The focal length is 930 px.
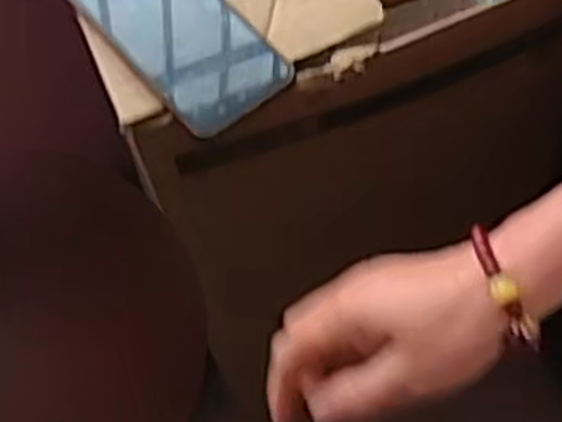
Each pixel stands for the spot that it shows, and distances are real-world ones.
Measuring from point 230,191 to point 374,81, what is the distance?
192 millimetres

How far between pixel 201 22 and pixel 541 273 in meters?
0.273

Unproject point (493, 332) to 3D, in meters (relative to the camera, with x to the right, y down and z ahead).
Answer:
(0.096, 0.055, 0.430)

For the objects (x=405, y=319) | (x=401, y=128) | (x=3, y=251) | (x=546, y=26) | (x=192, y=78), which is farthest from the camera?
(x=3, y=251)

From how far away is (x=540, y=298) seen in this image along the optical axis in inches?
16.74

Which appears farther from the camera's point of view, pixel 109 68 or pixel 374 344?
pixel 109 68

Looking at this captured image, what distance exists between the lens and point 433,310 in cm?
43.2

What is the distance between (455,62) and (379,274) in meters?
0.215

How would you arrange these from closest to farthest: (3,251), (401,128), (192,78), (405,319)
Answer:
(405,319) → (192,78) → (401,128) → (3,251)

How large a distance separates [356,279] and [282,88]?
146 millimetres

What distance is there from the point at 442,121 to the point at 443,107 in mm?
17

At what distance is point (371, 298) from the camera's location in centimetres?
45.2

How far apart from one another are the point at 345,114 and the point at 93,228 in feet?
2.550

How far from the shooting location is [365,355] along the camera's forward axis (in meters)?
0.452

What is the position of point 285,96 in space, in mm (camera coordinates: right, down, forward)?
(3, -71, 574)

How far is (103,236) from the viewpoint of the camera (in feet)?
4.408

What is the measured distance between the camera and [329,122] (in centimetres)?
61.6

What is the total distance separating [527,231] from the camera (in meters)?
0.429

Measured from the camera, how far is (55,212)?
1.295 meters

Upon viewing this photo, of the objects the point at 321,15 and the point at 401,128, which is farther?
the point at 401,128

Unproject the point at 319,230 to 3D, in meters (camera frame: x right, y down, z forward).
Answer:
(0.031, 0.015, 0.773)

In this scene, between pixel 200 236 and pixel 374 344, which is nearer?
pixel 374 344

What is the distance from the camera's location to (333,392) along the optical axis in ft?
1.510
